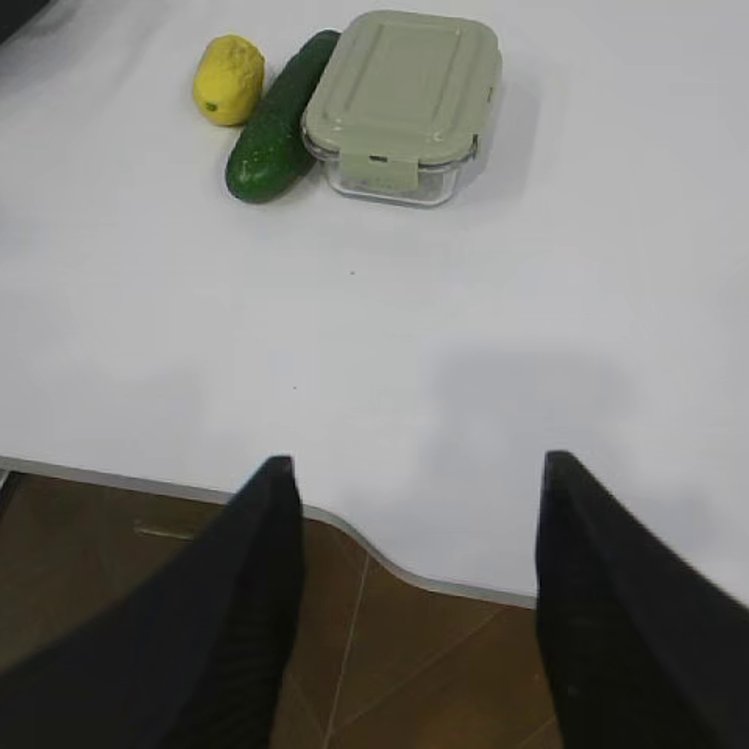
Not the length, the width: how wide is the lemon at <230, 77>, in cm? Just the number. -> 4.3
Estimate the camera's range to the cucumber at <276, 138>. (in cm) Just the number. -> 46.9
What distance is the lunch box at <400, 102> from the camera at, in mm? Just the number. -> 450
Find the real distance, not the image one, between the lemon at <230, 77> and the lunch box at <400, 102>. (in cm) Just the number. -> 12.6
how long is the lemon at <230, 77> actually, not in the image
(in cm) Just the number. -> 6.0
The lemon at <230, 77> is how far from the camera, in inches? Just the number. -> 19.6
